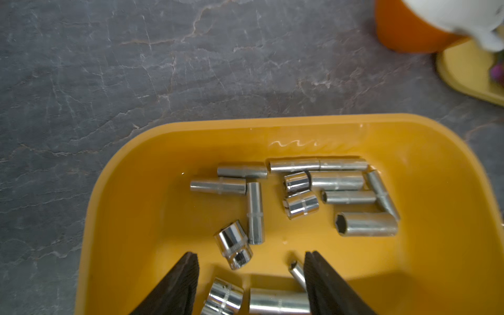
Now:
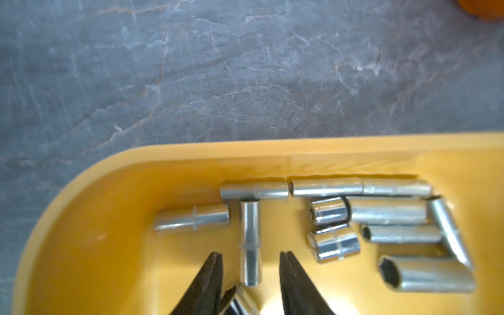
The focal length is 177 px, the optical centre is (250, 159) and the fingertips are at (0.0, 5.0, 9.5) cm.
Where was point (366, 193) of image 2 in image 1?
[322, 168]
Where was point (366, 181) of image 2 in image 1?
[322, 160]
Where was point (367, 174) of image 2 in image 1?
[324, 156]
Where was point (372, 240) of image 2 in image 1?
[327, 201]
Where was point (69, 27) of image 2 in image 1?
[99, 53]
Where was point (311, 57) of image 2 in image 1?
[281, 76]
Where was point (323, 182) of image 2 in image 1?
[292, 161]
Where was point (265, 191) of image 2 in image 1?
[251, 171]
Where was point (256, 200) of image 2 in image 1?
[244, 177]
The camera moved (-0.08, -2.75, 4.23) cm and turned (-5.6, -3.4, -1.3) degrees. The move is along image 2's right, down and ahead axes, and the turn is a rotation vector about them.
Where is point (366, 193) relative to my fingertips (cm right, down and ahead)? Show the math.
Same point in image 1: (322, 168)
Lens distortion: small
Without the rotation = (322, 168) rotated by (5.6, 3.4, 1.3) degrees = (334, 152)
Disparity in y = 152 - 193 = -41 px
Pixels from centre = 152 - 159 = -7 px
Depth = (focal length * move down - pixels from centre * move ahead) / disparity = (177 * (-2.75) - (-7) * 4.23) / (-41) = (-486.75 - (-29.61)) / (-41) = -457.14 / (-41) = 11.1 cm
Right of the camera = (x - centre x) * depth / focal length = (366 - 250) * 11.1 / 177 = 7.3 cm
Down from the camera = (y - centre y) * depth / focal length = (193 - 159) * 11.1 / 177 = 2.1 cm
Offset = (right, down, depth) - fingertips = (7.3, 2.1, 11.1) - (0.0, 5.0, 9.5) = (7.3, -2.9, 1.6) cm
Is that point where the fingertips would close? no
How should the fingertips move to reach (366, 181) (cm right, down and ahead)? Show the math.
Same point in image 1: (322, 160)
Lens distortion: small
Without the rotation = (322, 160) rotated by (5.6, 3.4, 1.3) degrees = (335, 144)
Disparity in y = 144 - 181 = -37 px
Pixels from centre = 144 - 159 = -15 px
Depth = (focal length * move down - pixels from centre * move ahead) / disparity = (177 * (-2.75) - (-15) * 4.23) / (-37) = (-486.75 - (-63.45)) / (-37) = -423.3 / (-37) = 11.4 cm
Right of the camera = (x - centre x) * depth / focal length = (366 - 250) * 11.4 / 177 = 7.5 cm
Down from the camera = (y - centre y) * depth / focal length = (181 - 159) * 11.4 / 177 = 1.4 cm
Offset = (right, down, depth) - fingertips = (7.5, 1.4, 11.4) - (0.0, 5.0, 9.5) = (7.5, -3.6, 1.9) cm
Is that point where the fingertips would close? no
